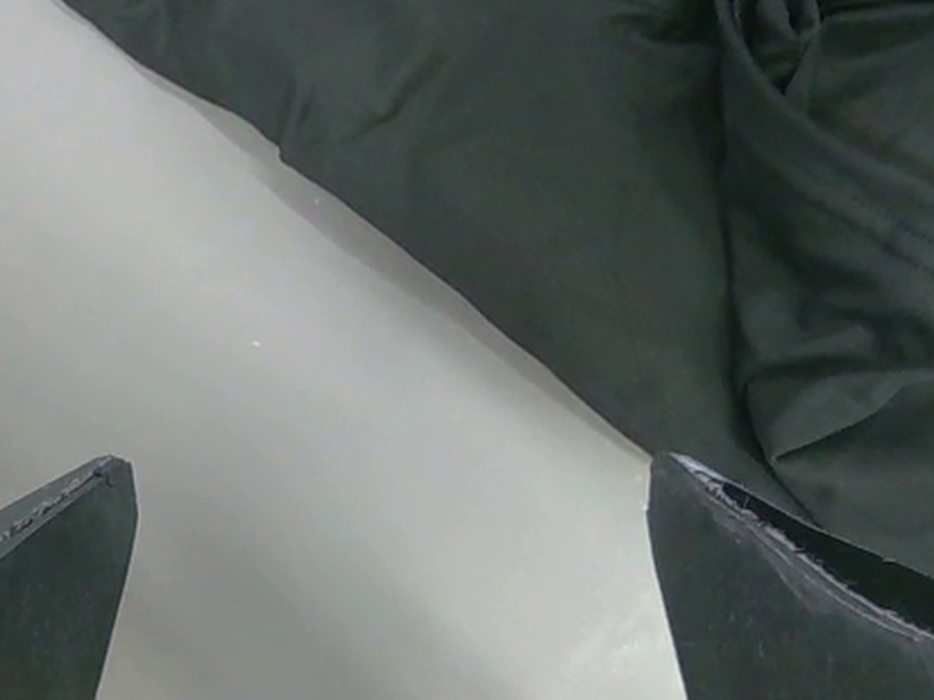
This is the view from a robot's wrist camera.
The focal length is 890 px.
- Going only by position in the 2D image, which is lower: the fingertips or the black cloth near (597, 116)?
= the fingertips
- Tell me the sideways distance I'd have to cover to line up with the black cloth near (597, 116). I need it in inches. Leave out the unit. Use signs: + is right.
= 2.5
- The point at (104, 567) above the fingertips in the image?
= no
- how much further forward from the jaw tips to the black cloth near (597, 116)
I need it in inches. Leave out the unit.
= 6.0
